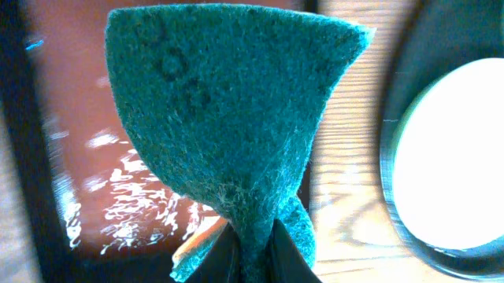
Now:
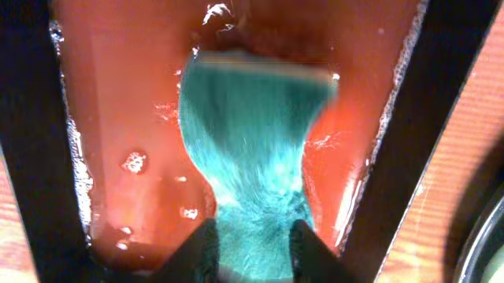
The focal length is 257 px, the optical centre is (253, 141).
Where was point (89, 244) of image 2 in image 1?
[70, 241]
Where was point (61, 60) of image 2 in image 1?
[37, 66]
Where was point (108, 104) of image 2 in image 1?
[82, 99]
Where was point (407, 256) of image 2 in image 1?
[341, 186]
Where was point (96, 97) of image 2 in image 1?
[71, 93]
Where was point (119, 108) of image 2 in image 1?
[92, 100]
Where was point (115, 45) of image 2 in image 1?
[85, 48]
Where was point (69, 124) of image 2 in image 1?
[47, 121]
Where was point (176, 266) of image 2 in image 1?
on the gripper
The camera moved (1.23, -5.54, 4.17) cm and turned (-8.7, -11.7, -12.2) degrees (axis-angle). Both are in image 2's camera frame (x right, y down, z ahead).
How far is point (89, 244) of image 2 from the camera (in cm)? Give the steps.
In image 1: (70, 241)
Lens distortion: small
Without the rotation = (70, 241) rotated by (8.7, 11.7, 12.2) degrees = (134, 161)
Disparity in y = 161 − 244 = -83 px
Pixels from centre = 161 − 141 = 20 px
Depth = (focal length × move down − pixels from centre × move ahead) ÷ disparity = (257 × (-5.54) − 20 × 4.17) ÷ (-83) = (-1423.78 − 83.4) ÷ (-83) = -1507.18 ÷ (-83) = 18.2 cm
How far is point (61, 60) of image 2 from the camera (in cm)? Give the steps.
In image 1: (37, 66)
Lens distortion: small
Without the rotation = (37, 66) rotated by (8.7, 11.7, 12.2) degrees = (126, -2)
Disparity in x = 126 − 61 = 65 px
Pixels from centre = 126 − 253 = -127 px
Depth = (focal length × move right − pixels from centre × move ahead) ÷ disparity = (257 × 1.23 − (-127) × 4.17) ÷ 65 = (316.11 − (-529.59)) ÷ 65 = 845.7 ÷ 65 = 13.0 cm
